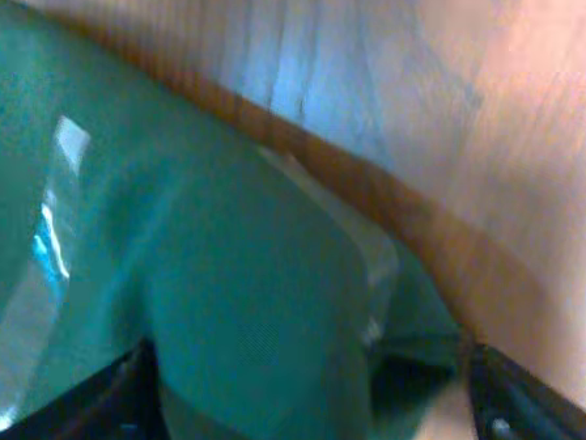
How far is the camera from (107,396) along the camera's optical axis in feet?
0.24

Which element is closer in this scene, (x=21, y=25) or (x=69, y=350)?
(x=69, y=350)

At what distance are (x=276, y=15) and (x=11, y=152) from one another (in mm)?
75

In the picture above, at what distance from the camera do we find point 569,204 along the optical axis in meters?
0.08

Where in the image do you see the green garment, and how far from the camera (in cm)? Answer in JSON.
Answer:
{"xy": [229, 276], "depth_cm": 8.0}

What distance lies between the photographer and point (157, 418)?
86 mm

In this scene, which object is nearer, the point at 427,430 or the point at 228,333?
the point at 228,333

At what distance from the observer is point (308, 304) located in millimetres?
76

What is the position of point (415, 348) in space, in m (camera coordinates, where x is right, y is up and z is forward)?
(0.027, -0.028, 0.090)

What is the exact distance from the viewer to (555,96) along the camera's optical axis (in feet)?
0.26

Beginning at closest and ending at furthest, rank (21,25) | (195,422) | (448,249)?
1. (195,422)
2. (448,249)
3. (21,25)

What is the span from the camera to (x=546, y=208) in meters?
0.08

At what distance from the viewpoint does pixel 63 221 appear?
0.336ft

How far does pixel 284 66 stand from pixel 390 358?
0.242ft

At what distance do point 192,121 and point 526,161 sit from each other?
7.5cm

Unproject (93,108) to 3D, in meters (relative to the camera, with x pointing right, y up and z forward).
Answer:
(-0.048, 0.027, 0.105)

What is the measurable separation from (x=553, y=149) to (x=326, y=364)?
60 mm

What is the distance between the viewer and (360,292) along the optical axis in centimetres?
7.9
